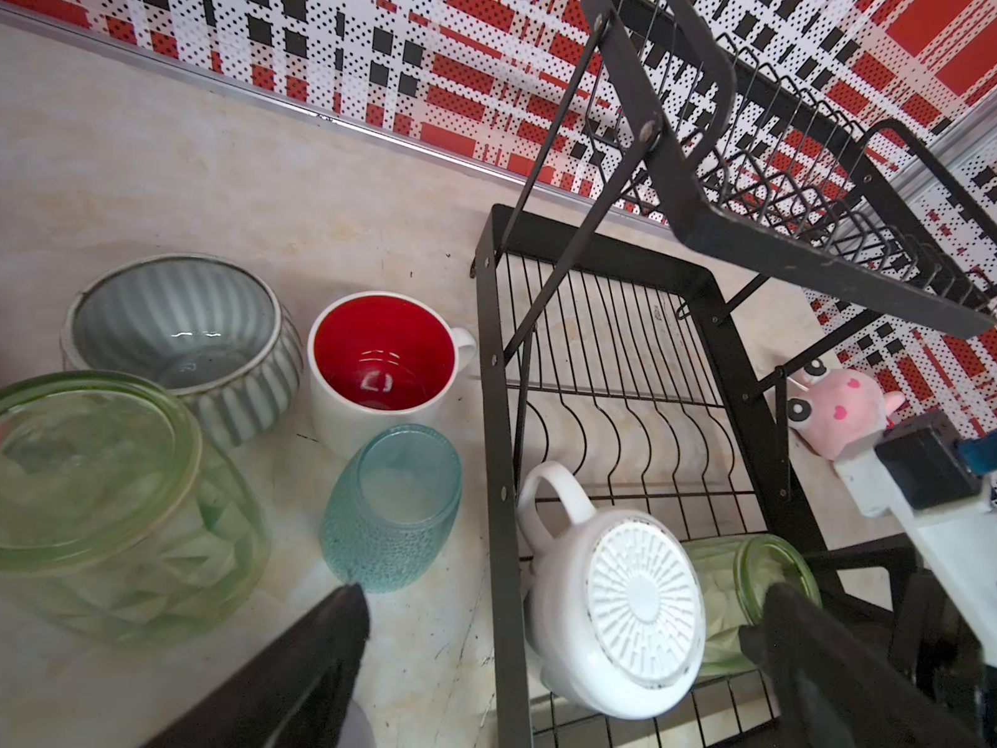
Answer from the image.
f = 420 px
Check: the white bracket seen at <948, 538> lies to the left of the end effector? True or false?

false

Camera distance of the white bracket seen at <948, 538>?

0.176 metres

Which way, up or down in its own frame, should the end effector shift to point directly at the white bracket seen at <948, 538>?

down

